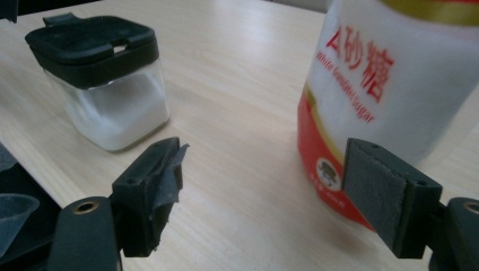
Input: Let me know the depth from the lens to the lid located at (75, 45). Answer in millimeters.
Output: 163 millimeters.
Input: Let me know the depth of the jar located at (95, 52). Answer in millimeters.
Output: 159 millimeters.
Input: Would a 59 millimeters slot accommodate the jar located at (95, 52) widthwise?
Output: No.
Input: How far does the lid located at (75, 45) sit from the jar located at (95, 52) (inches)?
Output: 0.7 inches.
